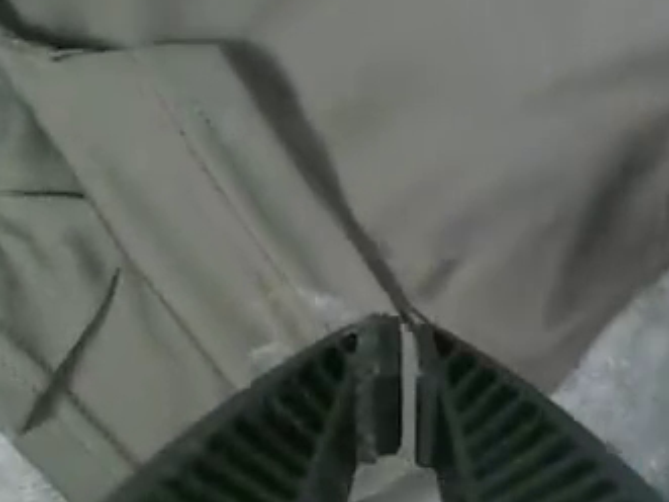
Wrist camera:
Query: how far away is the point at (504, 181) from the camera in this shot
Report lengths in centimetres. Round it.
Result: The point at (504, 181) sits about 23 centimetres away.
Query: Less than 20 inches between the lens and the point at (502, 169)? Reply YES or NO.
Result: YES
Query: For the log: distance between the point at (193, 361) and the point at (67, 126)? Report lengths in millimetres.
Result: Roughly 64 millimetres.
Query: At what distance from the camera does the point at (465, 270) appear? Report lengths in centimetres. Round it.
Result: It's 23 centimetres away.
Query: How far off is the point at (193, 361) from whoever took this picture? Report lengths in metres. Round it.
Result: 0.23 metres.
